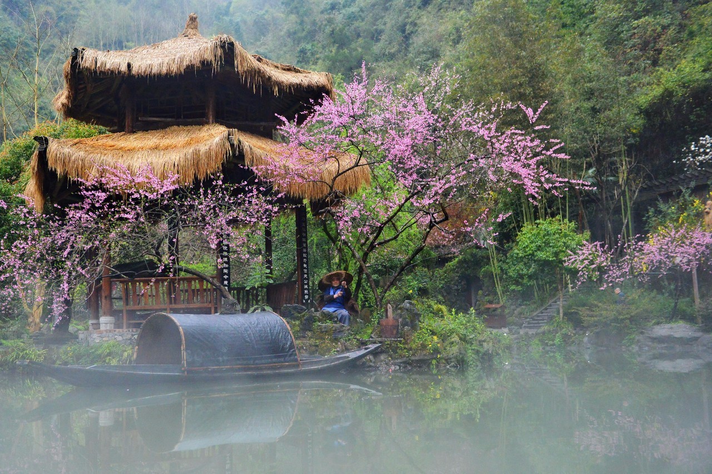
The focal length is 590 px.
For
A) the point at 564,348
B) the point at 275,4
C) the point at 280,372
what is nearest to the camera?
the point at 280,372

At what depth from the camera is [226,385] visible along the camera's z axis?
24.2 ft

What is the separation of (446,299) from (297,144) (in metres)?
7.61

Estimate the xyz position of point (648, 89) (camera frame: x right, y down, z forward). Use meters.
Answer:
(6.91, -3.48, 13.82)

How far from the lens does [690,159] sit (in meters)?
12.7

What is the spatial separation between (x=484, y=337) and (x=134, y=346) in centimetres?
516

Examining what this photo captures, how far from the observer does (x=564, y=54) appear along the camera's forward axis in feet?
47.7

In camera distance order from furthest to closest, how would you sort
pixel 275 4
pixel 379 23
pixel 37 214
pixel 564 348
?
pixel 275 4
pixel 379 23
pixel 564 348
pixel 37 214

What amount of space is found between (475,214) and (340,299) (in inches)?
261

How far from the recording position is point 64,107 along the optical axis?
10180 millimetres

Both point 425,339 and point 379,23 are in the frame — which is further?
point 379,23

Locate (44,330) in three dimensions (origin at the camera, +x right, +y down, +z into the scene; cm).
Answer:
(-624, 188, 1173)

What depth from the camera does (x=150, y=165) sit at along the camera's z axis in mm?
8484

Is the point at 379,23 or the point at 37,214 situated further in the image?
the point at 379,23

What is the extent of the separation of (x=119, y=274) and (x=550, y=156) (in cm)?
980

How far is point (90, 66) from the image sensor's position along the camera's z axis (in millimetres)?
9148

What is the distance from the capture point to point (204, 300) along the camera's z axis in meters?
9.02

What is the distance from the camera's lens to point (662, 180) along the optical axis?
13258 mm

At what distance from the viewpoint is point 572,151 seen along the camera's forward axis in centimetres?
1395

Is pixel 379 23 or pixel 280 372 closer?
pixel 280 372

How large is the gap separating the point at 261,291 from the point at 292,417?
589 cm

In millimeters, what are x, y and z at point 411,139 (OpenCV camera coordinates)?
(900, -1568, 9438)

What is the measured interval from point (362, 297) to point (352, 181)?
2.88 metres
